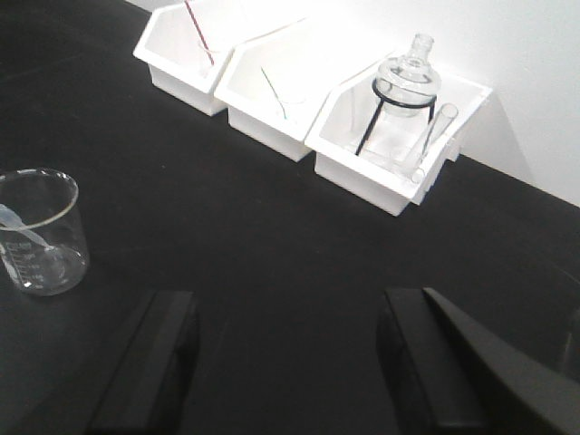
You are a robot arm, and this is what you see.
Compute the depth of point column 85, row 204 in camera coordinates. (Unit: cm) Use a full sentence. From the viewpoint of this photo, point column 85, row 204 is 52.2 centimetres away.
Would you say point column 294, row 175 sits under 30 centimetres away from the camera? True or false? False.
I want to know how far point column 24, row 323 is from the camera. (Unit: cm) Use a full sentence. Relative to the camera, point column 24, row 323 sits at a depth of 40.6 centimetres.
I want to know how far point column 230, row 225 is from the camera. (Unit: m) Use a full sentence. The estimated depth of point column 230, row 225 from the camera is 0.529 metres.
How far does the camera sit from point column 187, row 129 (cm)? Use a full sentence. Measured from the camera, point column 187, row 129 is 65.5 centimetres away.
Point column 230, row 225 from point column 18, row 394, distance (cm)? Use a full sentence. Going straight from point column 230, row 225 to point column 18, row 394 covers 25.7 centimetres.
